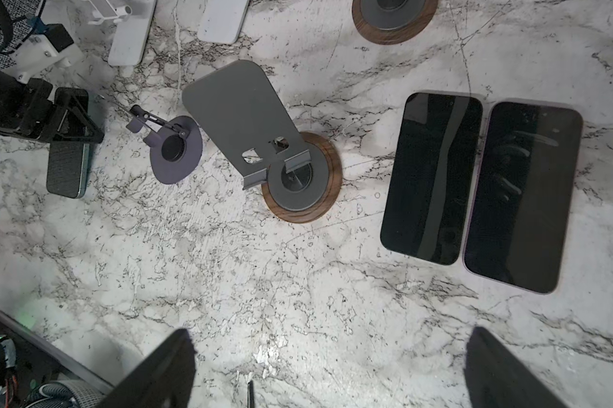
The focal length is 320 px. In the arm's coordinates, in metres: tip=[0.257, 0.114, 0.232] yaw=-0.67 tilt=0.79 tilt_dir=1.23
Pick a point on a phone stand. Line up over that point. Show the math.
Phone stand: at (288, 160)
Going straight down, the gripper lands at: (405, 293)
Error right in the picture ≈ -0.093 m
Error up in the picture ≈ 0.110 m
Picture right, in the arm's axes = (cos(yaw), sin(yaw)) = (cos(-0.67), sin(-0.67)) = (0.784, -0.621)
Picture up, in the arm's axes = (-sin(yaw), cos(yaw)) = (0.621, 0.784)
Move = error right × picture right + error up × picture up = -0.093 × (0.784, -0.621) + 0.110 × (0.621, 0.784) = (-0.005, 0.144) m
New position = tip + move = (0.257, 0.114) + (-0.005, 0.144) = (0.252, 0.258) m
Length of the move = √((-0.005)² + 0.144²) = 0.144 m
Already lined up (within 0.02 m)? 0.144 ≥ 0.02, so no
